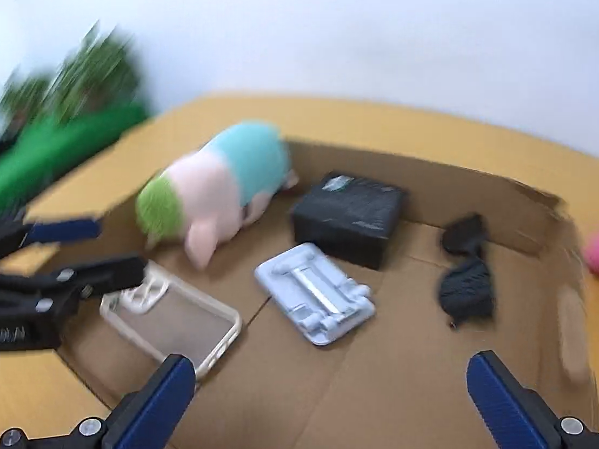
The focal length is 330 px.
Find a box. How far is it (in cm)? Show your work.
Location: (351, 215)
Opposite edges: (299, 200), (393, 231)
Size in pixels = √((393 − 299)² + (231 − 200)²) = 99 px
Actual size ≈ 11.5 cm
Depth = focal length × actual size / size in pixels = 330 × 11.5 / 99 = 38.3 cm
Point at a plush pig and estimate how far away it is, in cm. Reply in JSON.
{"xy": [219, 188], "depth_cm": 32.9}
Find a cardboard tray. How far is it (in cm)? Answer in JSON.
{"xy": [360, 444], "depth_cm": 22.2}
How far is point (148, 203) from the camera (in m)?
0.30
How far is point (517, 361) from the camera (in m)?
0.27
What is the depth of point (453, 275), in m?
0.32
